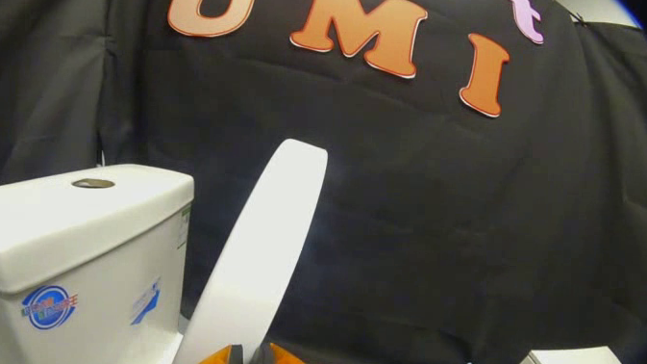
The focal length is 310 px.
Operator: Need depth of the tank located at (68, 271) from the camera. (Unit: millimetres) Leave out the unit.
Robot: 166
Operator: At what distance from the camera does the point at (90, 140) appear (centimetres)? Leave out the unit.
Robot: 91.7
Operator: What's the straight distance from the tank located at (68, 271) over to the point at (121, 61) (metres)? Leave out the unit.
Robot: 1.196
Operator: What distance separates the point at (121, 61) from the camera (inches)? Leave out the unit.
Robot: 38.7
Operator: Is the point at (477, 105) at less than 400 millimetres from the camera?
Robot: No
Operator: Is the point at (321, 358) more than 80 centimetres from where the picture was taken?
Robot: Yes
